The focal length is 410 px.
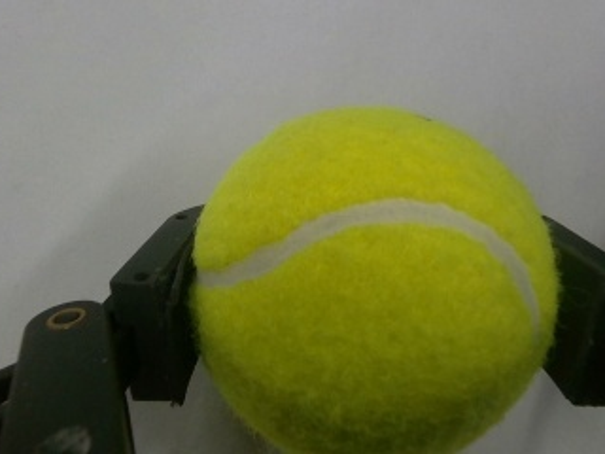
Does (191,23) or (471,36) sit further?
(471,36)

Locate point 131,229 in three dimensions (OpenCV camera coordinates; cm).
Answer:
(-4.4, 0.1, 10.6)

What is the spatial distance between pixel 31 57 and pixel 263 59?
65mm

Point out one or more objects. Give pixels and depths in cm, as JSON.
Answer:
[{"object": "ball", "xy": [375, 284], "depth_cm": 5.8}]

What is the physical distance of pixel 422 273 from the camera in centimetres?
5.8

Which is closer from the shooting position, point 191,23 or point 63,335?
point 63,335

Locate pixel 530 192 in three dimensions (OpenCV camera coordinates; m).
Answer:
(0.083, -0.013, 0.146)

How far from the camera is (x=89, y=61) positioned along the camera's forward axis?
0.385 feet

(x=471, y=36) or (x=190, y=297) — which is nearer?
(x=190, y=297)

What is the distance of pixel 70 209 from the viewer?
104 mm

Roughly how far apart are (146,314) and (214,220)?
0.067 feet

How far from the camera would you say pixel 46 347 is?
63 mm

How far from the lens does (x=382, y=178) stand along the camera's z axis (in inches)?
2.39

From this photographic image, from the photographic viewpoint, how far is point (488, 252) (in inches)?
2.38

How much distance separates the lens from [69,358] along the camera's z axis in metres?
0.061

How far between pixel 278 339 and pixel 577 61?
0.623 ft

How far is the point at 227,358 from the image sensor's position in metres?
0.068
